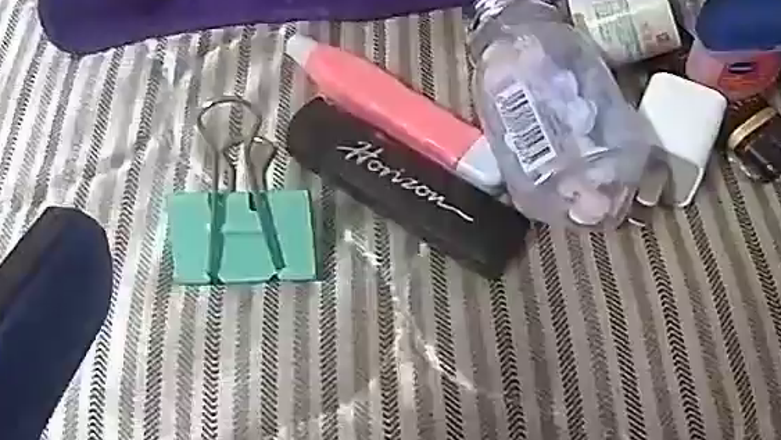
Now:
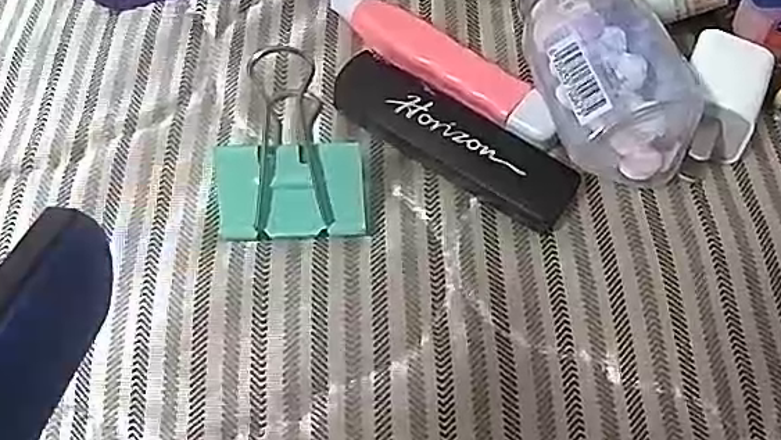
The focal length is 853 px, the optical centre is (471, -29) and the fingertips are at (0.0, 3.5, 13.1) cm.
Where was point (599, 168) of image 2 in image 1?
[548, 215]
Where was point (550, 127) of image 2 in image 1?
[496, 174]
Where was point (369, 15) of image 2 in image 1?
[323, 62]
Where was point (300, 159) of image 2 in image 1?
[250, 207]
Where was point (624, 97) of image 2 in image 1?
[572, 144]
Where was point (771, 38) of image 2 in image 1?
[724, 80]
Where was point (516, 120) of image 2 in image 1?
[466, 166]
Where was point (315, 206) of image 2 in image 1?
[266, 252]
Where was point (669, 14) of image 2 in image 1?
[620, 58]
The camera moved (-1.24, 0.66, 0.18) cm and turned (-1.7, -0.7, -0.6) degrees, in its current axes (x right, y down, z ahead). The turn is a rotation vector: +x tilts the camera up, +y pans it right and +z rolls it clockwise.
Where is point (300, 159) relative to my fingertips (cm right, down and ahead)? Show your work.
Match in image 1: (250, 207)
Lens distortion: too large to triangulate
Estimated depth ≈ 22.8 cm
Right of the camera ≈ -4.7 cm
Down from the camera ≈ 5.2 cm
Offset = (right, down, depth) - fingertips = (-4.7, 5.2, 22.8) - (0.0, 3.5, 13.1) = (-4.7, 1.7, 9.7) cm
Between the fingers? no
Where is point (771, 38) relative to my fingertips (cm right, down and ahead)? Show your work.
Match in image 1: (724, 80)
Lens distortion: too large to triangulate
Estimated depth ≈ 26.3 cm
Right of the camera ≈ 9.7 cm
Down from the camera ≈ 2.2 cm
Offset = (right, down, depth) - fingertips = (9.7, 2.2, 26.3) - (0.0, 3.5, 13.1) = (9.7, -1.3, 13.2) cm
Between the fingers? no
